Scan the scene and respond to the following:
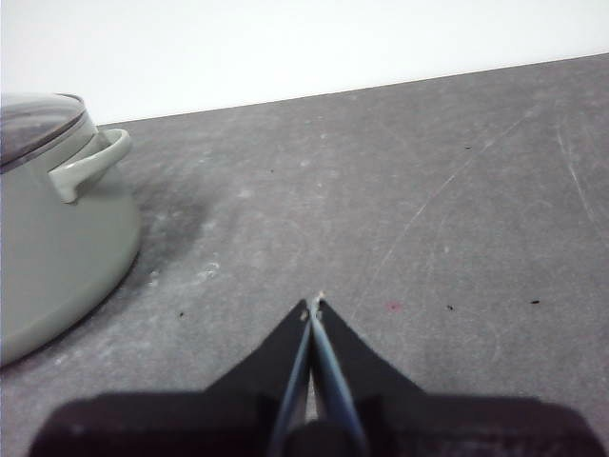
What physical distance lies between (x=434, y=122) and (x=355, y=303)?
0.34 meters

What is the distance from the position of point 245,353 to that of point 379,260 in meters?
0.12

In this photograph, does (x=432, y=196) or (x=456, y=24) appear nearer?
(x=432, y=196)

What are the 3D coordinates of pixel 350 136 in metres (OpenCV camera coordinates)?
(0.051, -0.119, 0.564)

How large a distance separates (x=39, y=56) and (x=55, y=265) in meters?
0.66

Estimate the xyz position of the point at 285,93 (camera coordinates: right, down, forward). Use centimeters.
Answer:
(-4.6, -23.6, 75.9)

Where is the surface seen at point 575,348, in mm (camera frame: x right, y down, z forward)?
(149, 69, 244)

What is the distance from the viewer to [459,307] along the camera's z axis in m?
0.28

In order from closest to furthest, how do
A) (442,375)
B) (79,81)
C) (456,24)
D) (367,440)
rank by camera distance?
(367,440) → (442,375) → (456,24) → (79,81)

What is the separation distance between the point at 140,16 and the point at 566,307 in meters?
0.74

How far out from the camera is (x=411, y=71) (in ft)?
2.34

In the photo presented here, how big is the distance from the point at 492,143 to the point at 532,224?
0.16 m

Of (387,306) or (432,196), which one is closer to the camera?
(387,306)

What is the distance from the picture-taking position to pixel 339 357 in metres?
0.09

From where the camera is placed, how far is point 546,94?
56.2 centimetres

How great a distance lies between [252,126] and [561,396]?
0.56 meters

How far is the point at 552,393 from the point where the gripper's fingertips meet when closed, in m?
0.17

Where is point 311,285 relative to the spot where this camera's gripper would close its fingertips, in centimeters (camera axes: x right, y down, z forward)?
(0.0, 1.9, 19.5)

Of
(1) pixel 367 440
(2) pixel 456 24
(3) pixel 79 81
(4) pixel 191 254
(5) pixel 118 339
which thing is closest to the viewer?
(1) pixel 367 440

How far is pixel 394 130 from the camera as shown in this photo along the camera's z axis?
0.55 meters

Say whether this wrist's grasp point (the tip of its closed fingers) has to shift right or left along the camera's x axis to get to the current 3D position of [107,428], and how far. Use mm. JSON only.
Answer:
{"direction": "left", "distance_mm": 24}

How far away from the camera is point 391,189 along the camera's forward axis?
429 millimetres

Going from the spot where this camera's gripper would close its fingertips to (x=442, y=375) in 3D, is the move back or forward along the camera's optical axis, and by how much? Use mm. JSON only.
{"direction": "forward", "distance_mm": 111}

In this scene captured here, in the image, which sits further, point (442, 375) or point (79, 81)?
point (79, 81)

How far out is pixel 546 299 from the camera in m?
0.28

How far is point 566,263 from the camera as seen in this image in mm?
301

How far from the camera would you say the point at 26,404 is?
278mm
